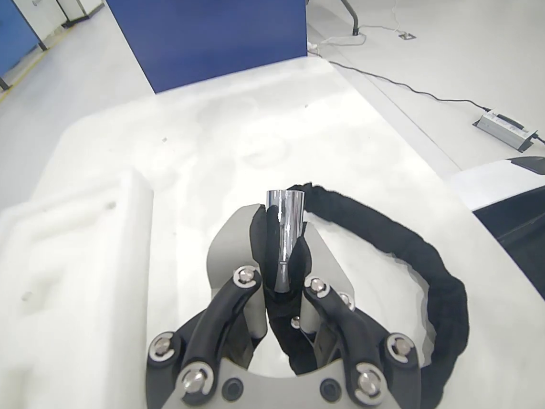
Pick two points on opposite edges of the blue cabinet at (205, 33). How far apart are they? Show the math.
True size ≈ 40.8 cm
Edge pixels: (122, 33), (306, 33)
Size in pixels = 306 - 122 = 184 px
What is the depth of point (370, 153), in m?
0.314
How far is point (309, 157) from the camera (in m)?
0.325
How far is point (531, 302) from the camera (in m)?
0.182
